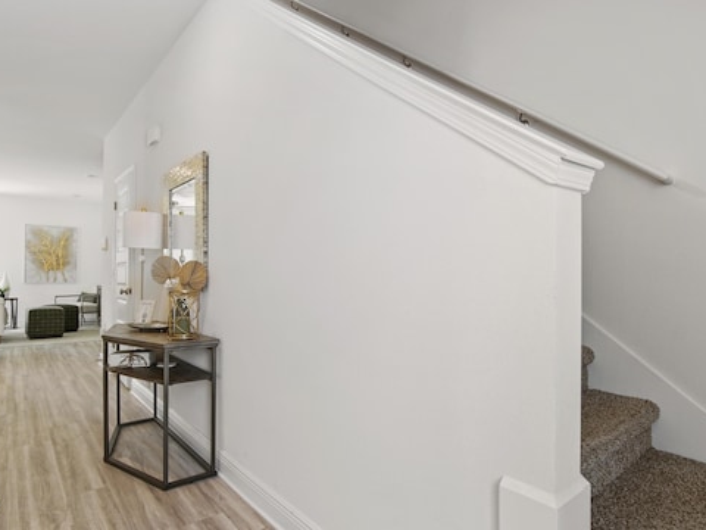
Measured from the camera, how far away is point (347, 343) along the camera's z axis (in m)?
1.65

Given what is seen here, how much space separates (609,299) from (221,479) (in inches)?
82.9

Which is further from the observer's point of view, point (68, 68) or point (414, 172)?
point (68, 68)

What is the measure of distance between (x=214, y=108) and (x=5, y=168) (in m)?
6.67

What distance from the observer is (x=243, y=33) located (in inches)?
98.7

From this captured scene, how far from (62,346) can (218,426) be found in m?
6.03

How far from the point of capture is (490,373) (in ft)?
3.80

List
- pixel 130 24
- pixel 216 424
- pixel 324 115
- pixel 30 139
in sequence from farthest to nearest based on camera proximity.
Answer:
pixel 30 139
pixel 130 24
pixel 216 424
pixel 324 115

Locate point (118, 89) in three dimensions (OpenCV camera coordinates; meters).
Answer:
(-2.06, -1.55, 4.35)

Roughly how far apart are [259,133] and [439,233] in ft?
4.30

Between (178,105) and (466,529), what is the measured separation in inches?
124

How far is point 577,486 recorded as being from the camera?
1059 millimetres

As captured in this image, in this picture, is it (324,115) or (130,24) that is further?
(130,24)

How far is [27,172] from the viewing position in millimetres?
7965

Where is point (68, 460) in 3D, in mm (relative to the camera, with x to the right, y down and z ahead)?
(-1639, 1126, 2865)

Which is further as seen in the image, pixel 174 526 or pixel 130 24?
pixel 130 24

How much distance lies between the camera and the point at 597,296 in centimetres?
207

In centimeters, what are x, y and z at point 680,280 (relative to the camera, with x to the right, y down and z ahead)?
(128, 6, 180)

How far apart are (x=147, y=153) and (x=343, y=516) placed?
135 inches

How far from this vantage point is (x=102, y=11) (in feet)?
10.2

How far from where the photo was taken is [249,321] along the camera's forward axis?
234 cm

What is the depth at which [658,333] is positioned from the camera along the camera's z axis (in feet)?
6.09

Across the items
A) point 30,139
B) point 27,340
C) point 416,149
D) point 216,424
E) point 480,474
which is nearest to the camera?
point 480,474
